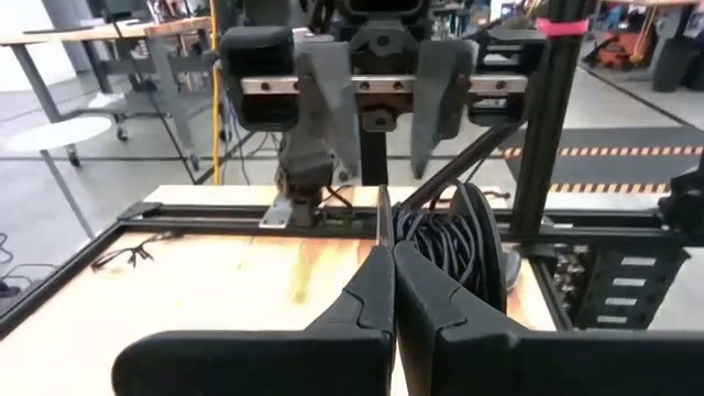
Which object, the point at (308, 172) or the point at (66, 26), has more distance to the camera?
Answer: The point at (66, 26).
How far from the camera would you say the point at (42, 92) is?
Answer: About 2.83m.
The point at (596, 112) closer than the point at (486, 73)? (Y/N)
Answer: N.
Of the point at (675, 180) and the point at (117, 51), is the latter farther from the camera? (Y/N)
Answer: Y.
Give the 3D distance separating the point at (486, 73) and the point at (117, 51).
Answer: About 3.95m.
